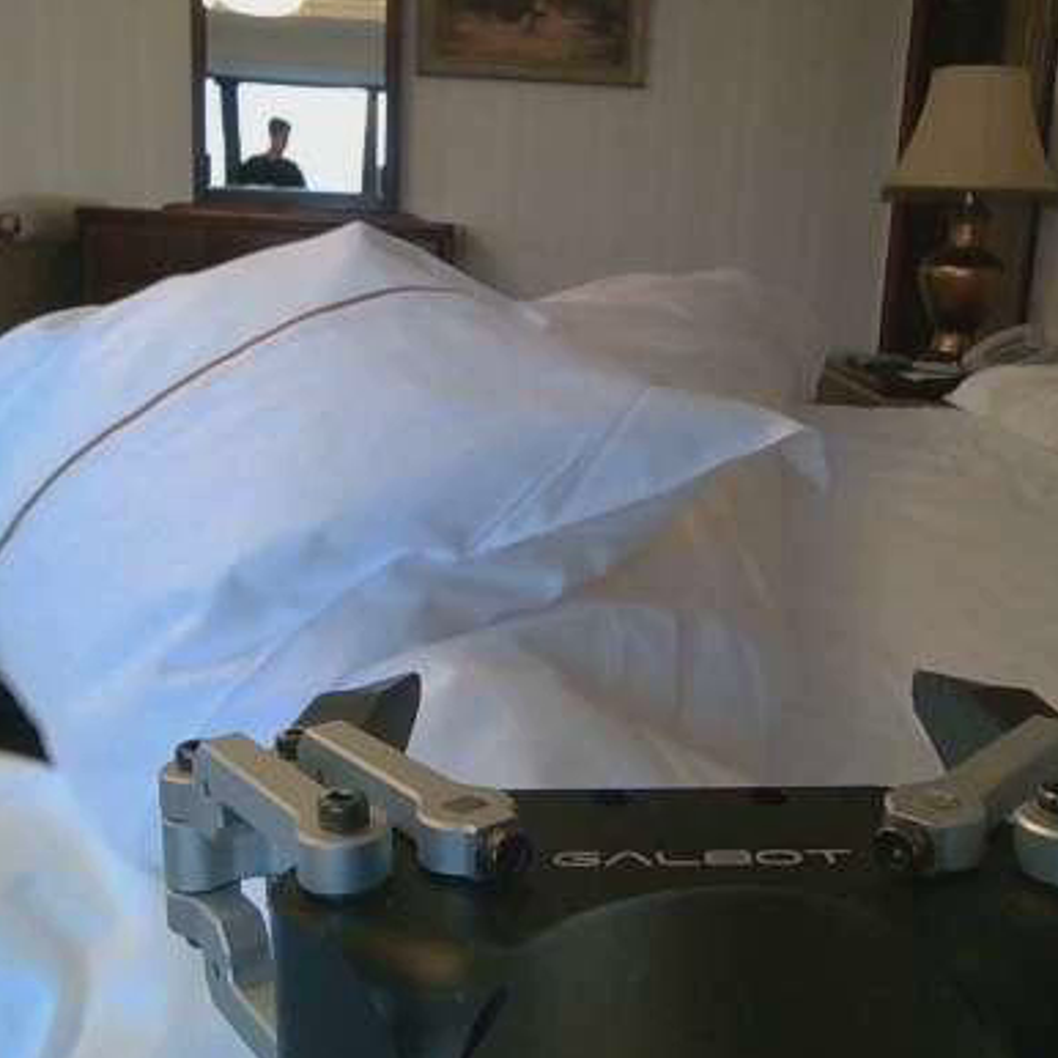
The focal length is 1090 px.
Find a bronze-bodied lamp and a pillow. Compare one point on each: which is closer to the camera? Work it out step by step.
Bronze-bodied lamp: pixel (974, 146), depth ~ 252.8 cm
Pillow: pixel (217, 489), depth ~ 45.9 cm
Depths: 45.9 < 252.8
Answer: pillow
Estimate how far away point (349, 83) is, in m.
3.688
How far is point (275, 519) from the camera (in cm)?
44.0
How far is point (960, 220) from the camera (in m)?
2.728
